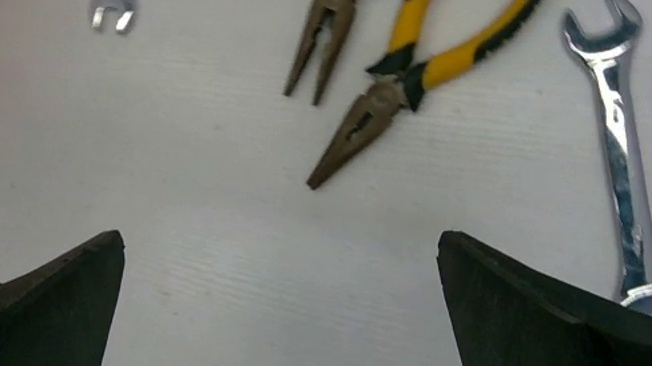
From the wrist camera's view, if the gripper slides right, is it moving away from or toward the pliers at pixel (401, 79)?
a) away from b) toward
b) toward
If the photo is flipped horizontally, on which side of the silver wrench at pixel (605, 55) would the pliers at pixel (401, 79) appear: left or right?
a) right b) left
a) right
